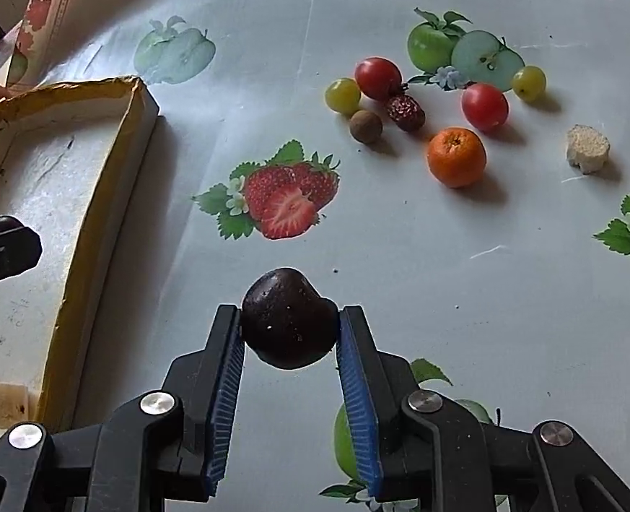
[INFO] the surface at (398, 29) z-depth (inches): 12.2
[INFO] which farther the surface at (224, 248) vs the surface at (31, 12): surface at (31, 12)
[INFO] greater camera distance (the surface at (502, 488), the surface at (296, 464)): surface at (296, 464)
